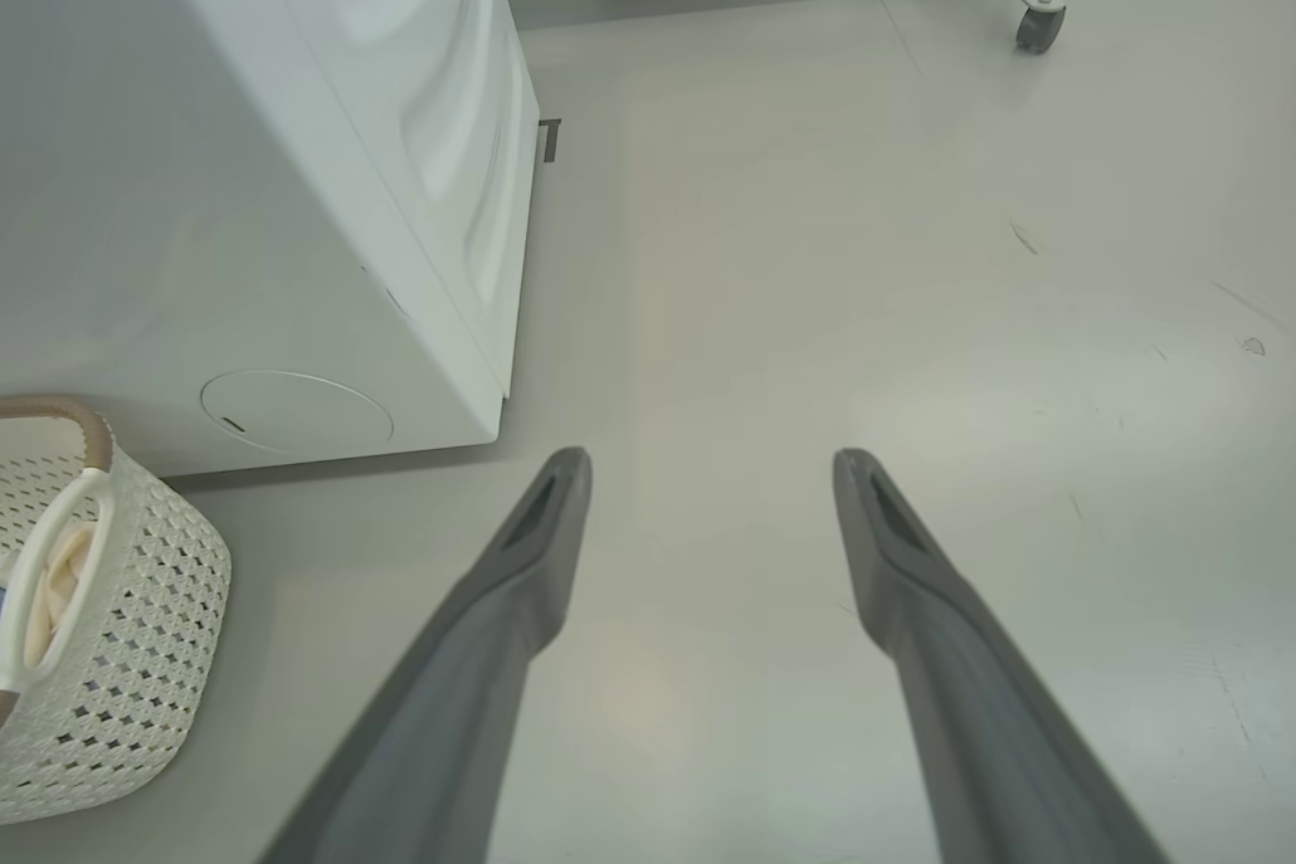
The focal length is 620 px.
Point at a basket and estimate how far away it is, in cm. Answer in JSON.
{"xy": [1, 465], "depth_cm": 39.3}
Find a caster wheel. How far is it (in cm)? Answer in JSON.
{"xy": [1042, 23], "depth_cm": 69.4}
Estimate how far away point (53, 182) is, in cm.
24.5
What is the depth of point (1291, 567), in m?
0.375
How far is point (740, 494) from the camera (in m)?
0.449
